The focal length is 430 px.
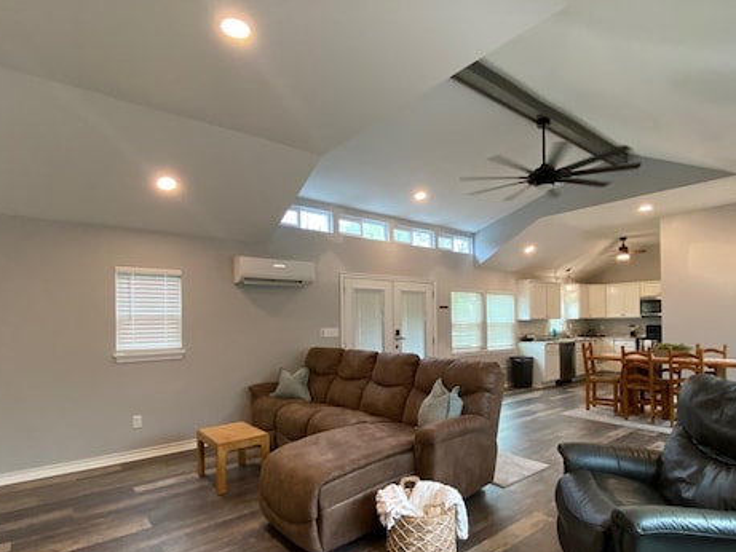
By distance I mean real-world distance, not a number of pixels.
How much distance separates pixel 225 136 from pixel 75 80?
3.37ft

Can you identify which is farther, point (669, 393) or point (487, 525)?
point (669, 393)

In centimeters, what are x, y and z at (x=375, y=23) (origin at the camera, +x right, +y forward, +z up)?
(7, 263, 142)

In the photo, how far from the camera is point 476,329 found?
313 inches

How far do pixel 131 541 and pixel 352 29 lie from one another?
3.41 metres

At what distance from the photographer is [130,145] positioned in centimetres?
380

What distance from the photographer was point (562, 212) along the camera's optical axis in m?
6.77

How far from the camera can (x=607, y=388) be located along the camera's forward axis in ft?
26.4

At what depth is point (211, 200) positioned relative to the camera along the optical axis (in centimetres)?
461

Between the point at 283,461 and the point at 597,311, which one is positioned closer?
the point at 283,461

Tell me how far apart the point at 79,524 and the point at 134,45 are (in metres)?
3.13

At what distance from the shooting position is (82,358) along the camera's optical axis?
4.37 meters

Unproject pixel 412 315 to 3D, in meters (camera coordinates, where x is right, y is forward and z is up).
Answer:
(0.76, 7.00, -0.67)

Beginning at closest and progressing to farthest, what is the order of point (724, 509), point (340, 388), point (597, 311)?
point (724, 509) → point (340, 388) → point (597, 311)

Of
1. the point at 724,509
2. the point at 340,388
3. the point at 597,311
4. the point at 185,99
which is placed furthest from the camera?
the point at 597,311

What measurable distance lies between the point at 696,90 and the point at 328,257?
4.42 metres

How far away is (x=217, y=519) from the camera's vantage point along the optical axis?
9.83ft

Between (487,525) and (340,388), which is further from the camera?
(340,388)

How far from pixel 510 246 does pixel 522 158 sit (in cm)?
224

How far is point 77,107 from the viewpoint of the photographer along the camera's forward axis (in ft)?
11.2

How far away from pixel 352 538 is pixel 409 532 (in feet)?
1.52

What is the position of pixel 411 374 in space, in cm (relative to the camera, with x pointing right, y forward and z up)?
(41, 394, -93)

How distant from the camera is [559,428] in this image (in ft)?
16.3
